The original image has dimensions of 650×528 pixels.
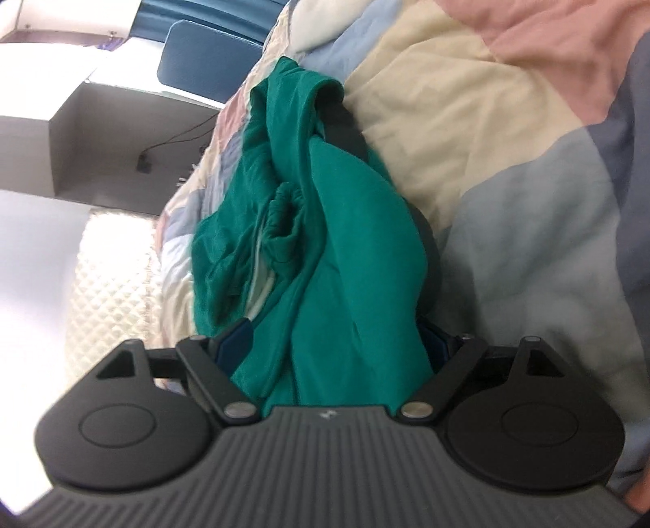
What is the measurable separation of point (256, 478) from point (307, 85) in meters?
0.301

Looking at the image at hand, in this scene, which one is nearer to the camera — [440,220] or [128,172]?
[440,220]

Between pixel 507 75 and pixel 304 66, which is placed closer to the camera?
pixel 507 75

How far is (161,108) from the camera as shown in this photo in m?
1.257

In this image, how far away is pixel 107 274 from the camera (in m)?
1.033

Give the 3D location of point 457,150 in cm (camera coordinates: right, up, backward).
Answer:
(8.7, 7.2, -18.5)

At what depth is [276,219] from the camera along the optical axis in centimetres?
29.8

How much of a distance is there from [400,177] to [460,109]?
0.233ft

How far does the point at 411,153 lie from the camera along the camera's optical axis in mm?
217

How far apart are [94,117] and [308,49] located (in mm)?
1492

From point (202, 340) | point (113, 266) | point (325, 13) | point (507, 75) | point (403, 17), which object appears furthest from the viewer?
point (113, 266)

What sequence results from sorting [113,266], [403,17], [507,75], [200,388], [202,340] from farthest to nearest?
[113,266]
[403,17]
[507,75]
[202,340]
[200,388]

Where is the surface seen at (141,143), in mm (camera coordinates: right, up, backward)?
(-1061, 626, -1374)

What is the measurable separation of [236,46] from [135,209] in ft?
3.083

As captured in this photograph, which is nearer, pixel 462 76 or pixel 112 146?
pixel 462 76

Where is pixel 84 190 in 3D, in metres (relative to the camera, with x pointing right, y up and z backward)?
(-1.270, 0.334, -1.149)

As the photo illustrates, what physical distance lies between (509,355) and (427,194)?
0.144m

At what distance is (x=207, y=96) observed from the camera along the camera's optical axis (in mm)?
1311

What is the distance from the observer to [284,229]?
0.301m

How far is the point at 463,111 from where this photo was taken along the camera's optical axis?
0.178m

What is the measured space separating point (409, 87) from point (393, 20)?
0.103 m

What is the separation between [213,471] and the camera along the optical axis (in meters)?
0.039

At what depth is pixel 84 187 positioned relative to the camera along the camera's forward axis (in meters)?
1.157
